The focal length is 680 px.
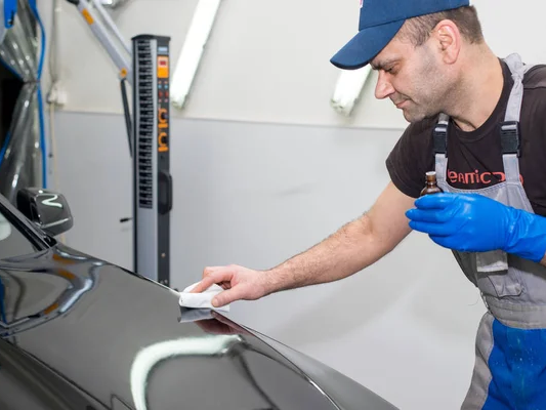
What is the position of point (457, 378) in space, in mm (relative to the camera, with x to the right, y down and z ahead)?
(768, 723, 2840)

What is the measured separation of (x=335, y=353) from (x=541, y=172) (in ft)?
6.67

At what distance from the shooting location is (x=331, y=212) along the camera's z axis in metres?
3.20

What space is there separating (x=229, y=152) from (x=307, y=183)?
0.59 m

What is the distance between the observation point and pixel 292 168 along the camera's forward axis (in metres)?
3.36

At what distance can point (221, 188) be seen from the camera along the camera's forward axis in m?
3.78

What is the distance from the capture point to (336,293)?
3.25 m

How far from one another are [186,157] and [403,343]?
5.57ft

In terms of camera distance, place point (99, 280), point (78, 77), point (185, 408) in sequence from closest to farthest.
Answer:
point (185, 408) < point (99, 280) < point (78, 77)

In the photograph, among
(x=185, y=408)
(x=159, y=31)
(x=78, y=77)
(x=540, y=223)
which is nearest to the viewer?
(x=185, y=408)

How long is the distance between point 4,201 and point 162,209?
1.51 m

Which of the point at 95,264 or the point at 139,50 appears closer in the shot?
the point at 95,264

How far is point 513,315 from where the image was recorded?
1580mm

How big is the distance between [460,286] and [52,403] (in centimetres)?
197

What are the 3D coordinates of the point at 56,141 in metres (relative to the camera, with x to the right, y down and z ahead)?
(-1.60, -0.47, 5.04)

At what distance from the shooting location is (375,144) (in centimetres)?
298

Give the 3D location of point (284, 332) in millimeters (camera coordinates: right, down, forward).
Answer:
(59, 666, 3555)

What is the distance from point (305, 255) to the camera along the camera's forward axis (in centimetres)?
188

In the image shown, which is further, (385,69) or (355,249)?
(355,249)

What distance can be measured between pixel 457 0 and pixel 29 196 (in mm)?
1376

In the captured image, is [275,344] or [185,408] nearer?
[185,408]

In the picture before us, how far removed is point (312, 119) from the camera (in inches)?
128

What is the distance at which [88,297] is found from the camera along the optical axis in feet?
5.20
